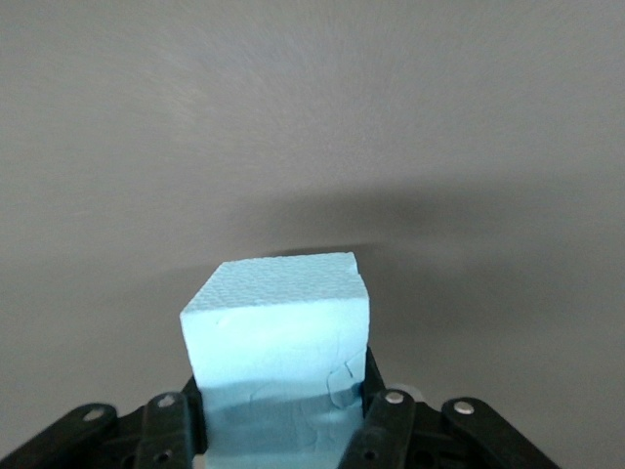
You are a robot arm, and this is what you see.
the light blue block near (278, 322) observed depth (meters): 0.12
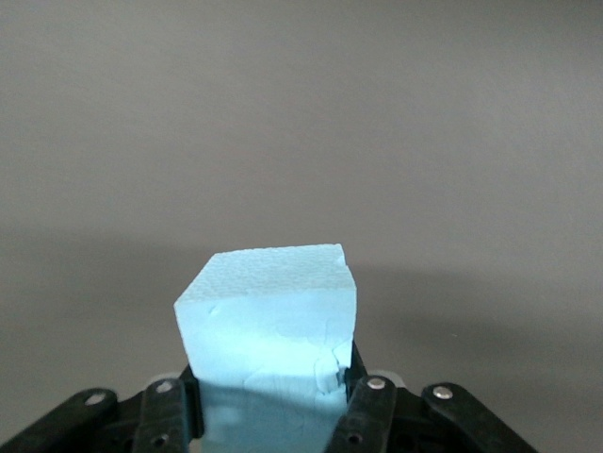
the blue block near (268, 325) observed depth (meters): 0.12
